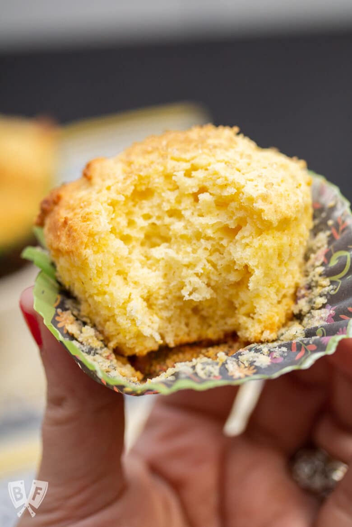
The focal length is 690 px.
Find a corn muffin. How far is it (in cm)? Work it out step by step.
Pixel: (182, 240)
Edge pixels: (53, 259), (311, 219)
Apparent span = sqrt((311 - 53)^2 + (259 - 219)^2) = 261 px
True span: about 6.1 cm
Distance from the camera = focal length * true span / apparent span = 690 * 6.1 / 261 = 16.1 cm
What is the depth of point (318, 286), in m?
0.166
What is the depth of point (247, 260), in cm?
15.6
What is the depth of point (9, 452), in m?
0.229
